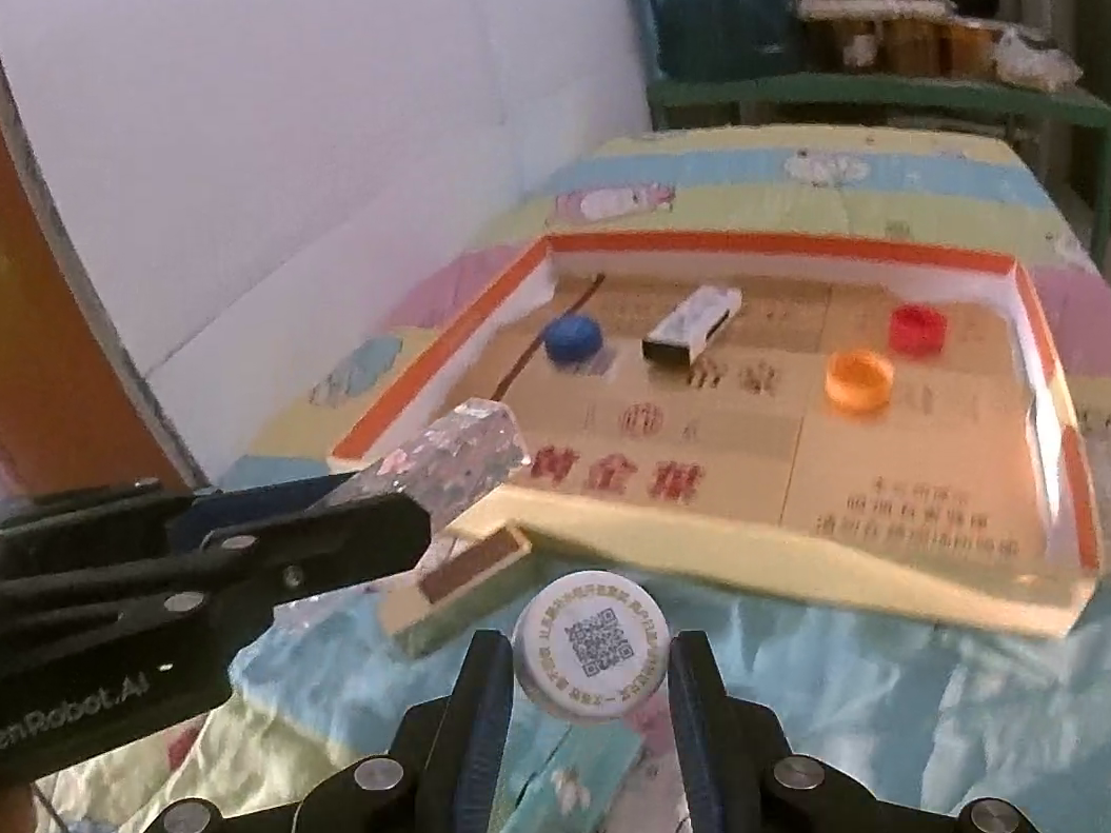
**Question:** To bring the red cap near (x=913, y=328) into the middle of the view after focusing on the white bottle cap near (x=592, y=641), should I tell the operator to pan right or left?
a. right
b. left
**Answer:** a

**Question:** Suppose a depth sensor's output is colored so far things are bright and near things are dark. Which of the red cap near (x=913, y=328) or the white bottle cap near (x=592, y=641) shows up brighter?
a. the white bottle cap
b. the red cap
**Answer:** b

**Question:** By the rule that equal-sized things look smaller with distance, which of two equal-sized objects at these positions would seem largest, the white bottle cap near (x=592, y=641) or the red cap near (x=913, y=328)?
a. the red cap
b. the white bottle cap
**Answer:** b

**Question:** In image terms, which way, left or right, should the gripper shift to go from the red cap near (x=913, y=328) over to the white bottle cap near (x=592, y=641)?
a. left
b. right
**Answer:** a

